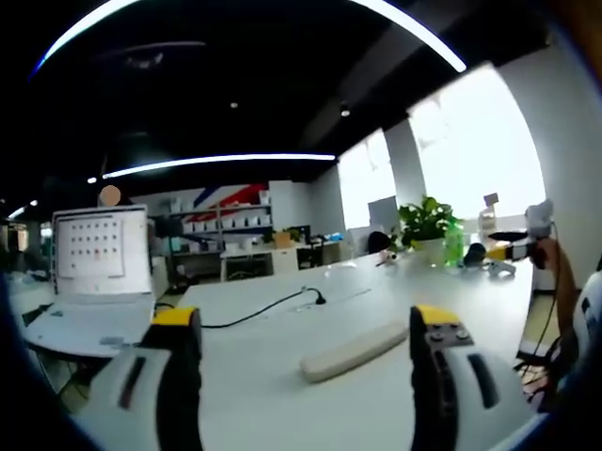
**Question:** camera to the white table @ (273, 376) distance pls
**Answer:** Depth: 27cm.

**Question:** Roughly how far is the point at (340, 180) from the white table @ (273, 376) in the actual scene?
**Answer:** Estimated: 462cm.

**Question:** I'd like to know which is nearer the camera: the cutlery case @ (353, 349) or the point at (340, 180).
**Answer:** Should be the cutlery case @ (353, 349).

**Question:** camera distance: the point at (265, 224) less than the point at (318, 245)? Reply YES or NO.
**Answer:** NO

